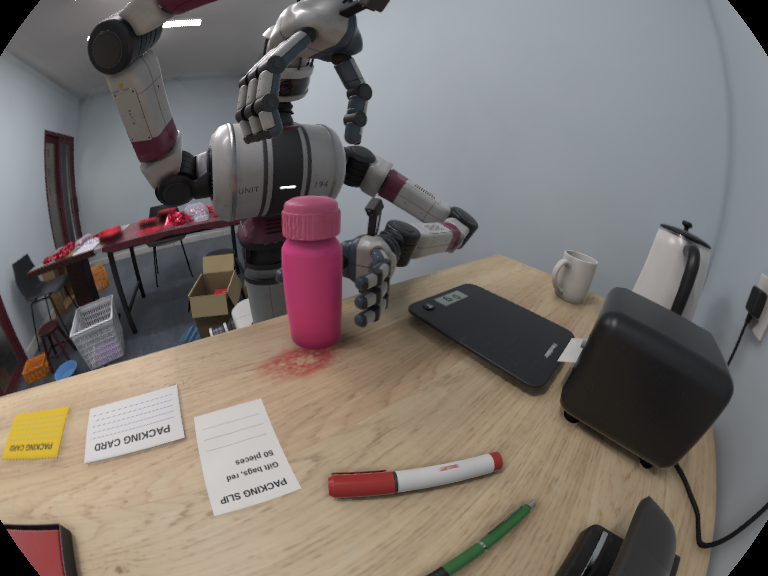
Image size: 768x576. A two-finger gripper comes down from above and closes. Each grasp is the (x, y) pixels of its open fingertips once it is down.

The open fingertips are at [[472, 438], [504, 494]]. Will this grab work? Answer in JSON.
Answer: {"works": false, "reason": "off_balance"}

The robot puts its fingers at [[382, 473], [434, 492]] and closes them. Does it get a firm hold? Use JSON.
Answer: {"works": false, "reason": "too_narrow"}

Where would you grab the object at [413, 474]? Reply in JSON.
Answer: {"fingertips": [[413, 461], [424, 503]]}

